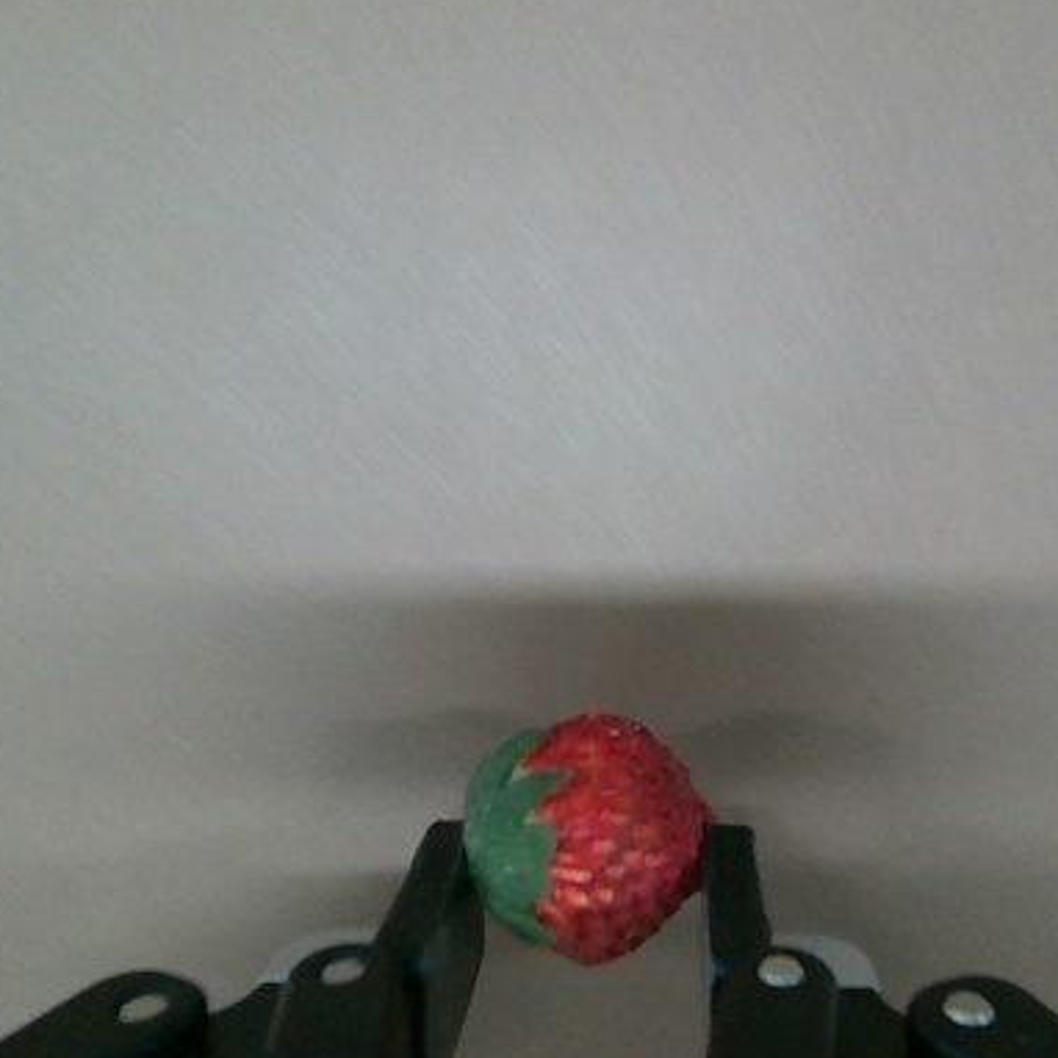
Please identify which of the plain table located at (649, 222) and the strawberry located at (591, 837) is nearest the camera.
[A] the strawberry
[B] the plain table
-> A
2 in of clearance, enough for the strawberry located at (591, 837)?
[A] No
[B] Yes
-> B
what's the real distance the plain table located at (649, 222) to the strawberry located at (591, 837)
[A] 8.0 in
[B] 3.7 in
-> B
